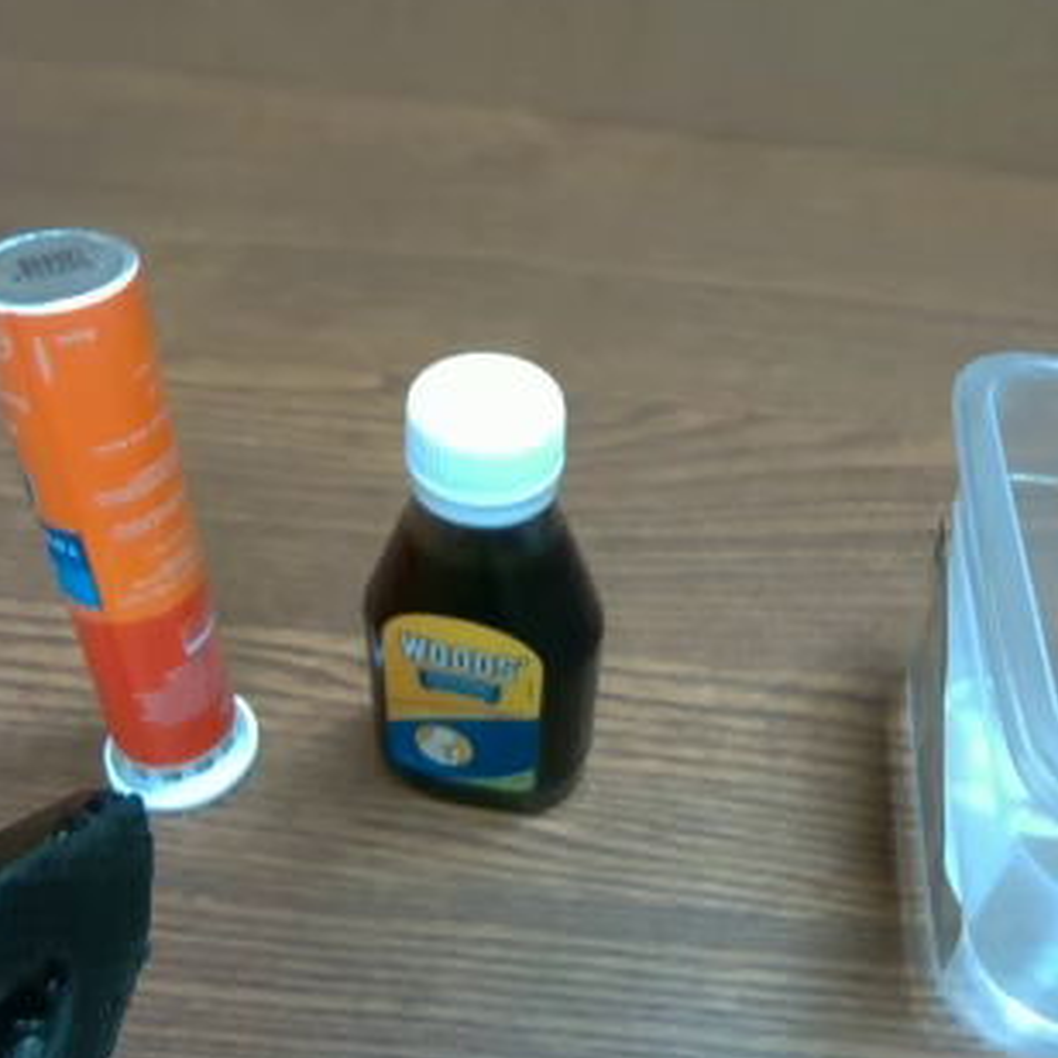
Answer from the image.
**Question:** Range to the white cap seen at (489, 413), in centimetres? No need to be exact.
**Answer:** 21 centimetres.

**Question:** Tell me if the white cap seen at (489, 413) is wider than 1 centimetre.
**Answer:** Yes.

